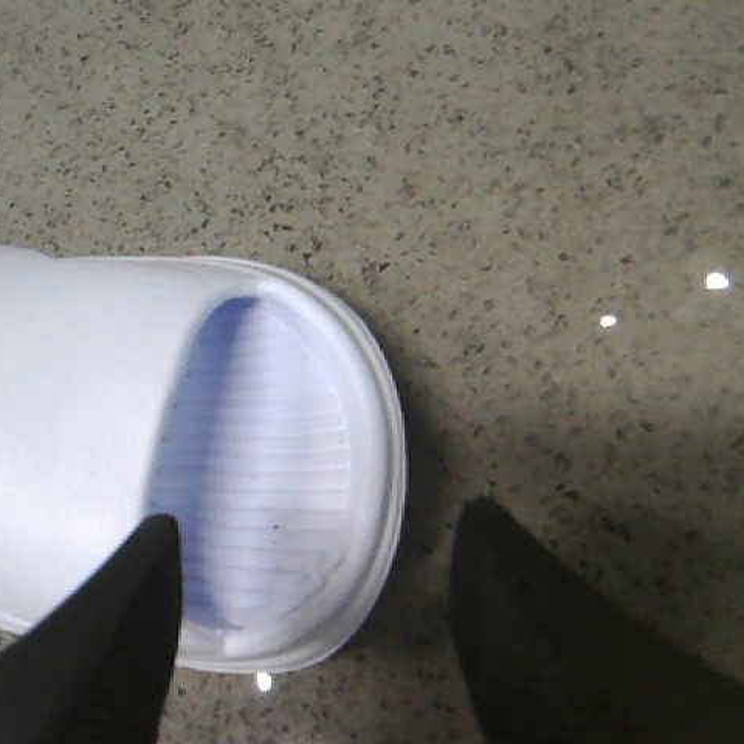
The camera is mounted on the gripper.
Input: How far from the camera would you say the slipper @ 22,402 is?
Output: Approx. 16.3 cm
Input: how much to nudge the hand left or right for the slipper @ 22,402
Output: 6.3 cm to the left
